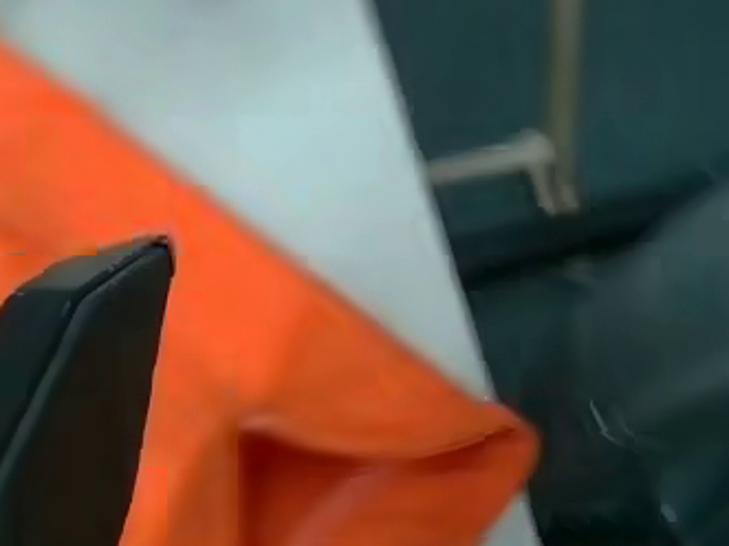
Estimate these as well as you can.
Query: Between pixel (x=470, y=368) and pixel (x=256, y=31), what's closest to the camera?
Result: Pixel (x=470, y=368).
Query: Give an estimate of the distance between pixel (x=256, y=31) and pixel (x=368, y=175). Write numbers in words.
Result: Six centimetres.
Query: closer one? pixel (x=507, y=203) / pixel (x=170, y=115)
Result: Pixel (x=170, y=115).
Query: farther from camera: pixel (x=368, y=175) than pixel (x=468, y=426)? (Y/N)
Result: Y.
Query: Estimate the distance from the camera to pixel (x=201, y=483). Write numbers in words.
Result: Fifteen centimetres.
